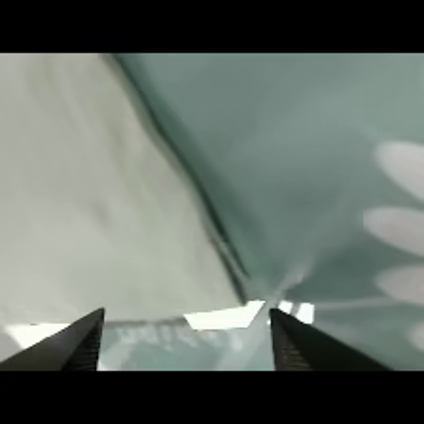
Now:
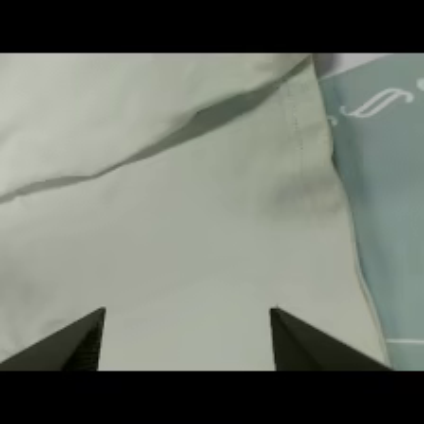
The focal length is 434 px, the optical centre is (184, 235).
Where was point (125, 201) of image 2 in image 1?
out of view
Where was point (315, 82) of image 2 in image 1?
out of view
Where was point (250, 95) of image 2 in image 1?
out of view
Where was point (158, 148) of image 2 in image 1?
out of view
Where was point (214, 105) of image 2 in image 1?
out of view
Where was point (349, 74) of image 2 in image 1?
out of view
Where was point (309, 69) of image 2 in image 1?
out of view
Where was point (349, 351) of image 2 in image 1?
on the gripper
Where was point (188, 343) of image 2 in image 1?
hidden
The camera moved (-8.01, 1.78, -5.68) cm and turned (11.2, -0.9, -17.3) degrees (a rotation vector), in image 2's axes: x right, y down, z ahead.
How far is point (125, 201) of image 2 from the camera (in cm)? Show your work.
In image 1: out of view, so can't triangulate
Estimated depth: about 32.8 cm
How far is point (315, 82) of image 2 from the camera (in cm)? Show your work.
In image 1: out of view, so can't triangulate
Estimated depth: about 21.9 cm
